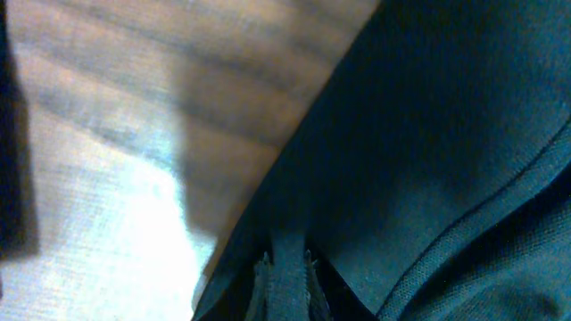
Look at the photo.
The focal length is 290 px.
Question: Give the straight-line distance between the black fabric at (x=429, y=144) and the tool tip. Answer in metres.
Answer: 0.061m.

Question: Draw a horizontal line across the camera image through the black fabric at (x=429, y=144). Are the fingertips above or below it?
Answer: Below.

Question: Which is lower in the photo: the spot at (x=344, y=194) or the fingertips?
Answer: The fingertips.

